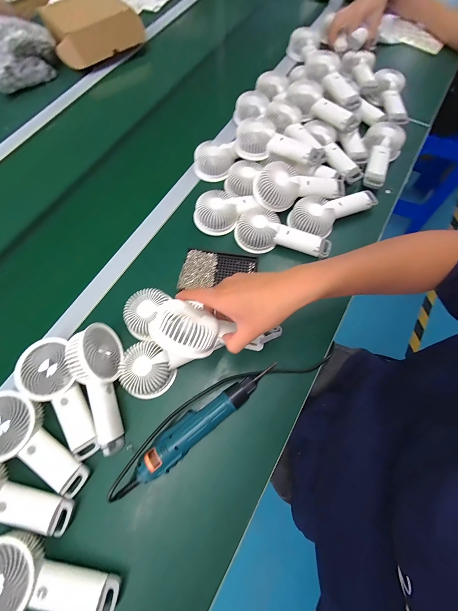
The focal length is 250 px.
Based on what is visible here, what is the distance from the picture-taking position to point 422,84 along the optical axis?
30.56 inches

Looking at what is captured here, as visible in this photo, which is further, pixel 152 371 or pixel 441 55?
pixel 441 55

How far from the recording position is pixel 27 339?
1258mm

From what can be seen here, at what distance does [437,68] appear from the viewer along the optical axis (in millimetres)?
731

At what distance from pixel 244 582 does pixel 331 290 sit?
1087mm

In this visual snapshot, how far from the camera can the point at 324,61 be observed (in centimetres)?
55.9

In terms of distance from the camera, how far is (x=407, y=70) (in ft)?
2.524

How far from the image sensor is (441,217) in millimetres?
1377

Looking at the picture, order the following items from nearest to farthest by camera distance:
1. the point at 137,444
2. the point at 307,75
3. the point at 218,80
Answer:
the point at 137,444, the point at 307,75, the point at 218,80

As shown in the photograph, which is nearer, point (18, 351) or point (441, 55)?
point (441, 55)

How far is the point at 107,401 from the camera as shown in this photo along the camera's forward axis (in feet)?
1.191

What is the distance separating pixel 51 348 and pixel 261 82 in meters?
0.743

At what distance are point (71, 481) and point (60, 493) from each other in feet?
0.056

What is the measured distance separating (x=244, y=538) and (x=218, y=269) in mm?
1002

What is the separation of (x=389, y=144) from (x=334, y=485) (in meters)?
0.664

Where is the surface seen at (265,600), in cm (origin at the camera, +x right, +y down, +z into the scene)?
(12.3, 98.0, 82.5)

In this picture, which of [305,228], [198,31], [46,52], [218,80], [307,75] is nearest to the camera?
[305,228]

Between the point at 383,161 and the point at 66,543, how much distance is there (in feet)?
2.791

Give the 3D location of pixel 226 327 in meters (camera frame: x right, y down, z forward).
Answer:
(-0.004, 0.031, 0.350)

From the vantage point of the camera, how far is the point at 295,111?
531 mm

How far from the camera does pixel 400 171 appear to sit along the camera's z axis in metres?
0.568

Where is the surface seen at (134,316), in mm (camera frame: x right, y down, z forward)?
(-154, 18, 407)

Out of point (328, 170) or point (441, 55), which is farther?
point (441, 55)
